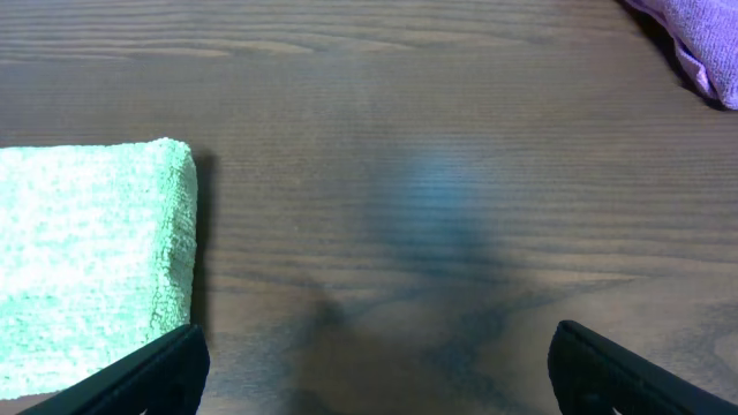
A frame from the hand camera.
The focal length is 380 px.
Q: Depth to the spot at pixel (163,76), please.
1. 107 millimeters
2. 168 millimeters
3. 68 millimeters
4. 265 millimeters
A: 4.
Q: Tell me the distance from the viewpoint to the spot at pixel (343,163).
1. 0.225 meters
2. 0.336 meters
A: 1.
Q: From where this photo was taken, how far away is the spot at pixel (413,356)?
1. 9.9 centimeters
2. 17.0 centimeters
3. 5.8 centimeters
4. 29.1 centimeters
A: 2.
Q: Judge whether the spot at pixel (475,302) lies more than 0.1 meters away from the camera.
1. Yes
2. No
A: 1.
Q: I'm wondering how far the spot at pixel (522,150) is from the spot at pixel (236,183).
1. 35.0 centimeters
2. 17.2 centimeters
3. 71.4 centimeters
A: 2.
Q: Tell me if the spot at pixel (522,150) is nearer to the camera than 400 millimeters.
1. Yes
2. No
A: 1.
